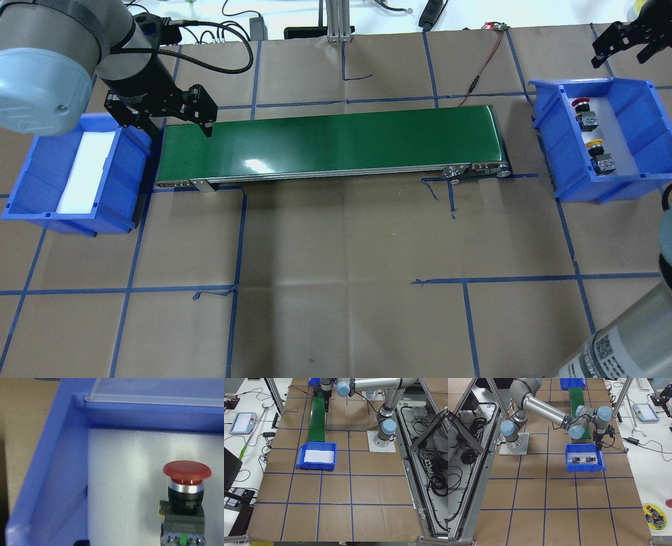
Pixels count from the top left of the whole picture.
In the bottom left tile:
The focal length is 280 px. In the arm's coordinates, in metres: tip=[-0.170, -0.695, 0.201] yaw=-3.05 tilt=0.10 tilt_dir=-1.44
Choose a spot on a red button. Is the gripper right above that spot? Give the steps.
Red button: at (186, 506)
Where the gripper would land: (168, 520)
Error right in the image: about 0.014 m
Error up in the image: about 0.011 m
Image right, in the arm's axes = (cos(yaw), sin(yaw)) = (cos(-3.05), sin(-3.05)) = (-0.996, -0.091)
Image up, in the arm's axes = (-sin(yaw), cos(yaw)) = (0.091, -0.996)
Move = error right * image right + error up * image up = 0.014 * (-0.996, -0.091) + 0.011 * (0.091, -0.996) = (-0.013, -0.012) m
Target = tip + move = (-0.170, -0.695) + (-0.013, -0.012) = (-0.183, -0.707) m
Length of the move = sqrt((-0.013)^2 + (-0.012)^2) = 0.018 m
Lined up (within 0.02 m)? 0.018 < 0.02, so yes
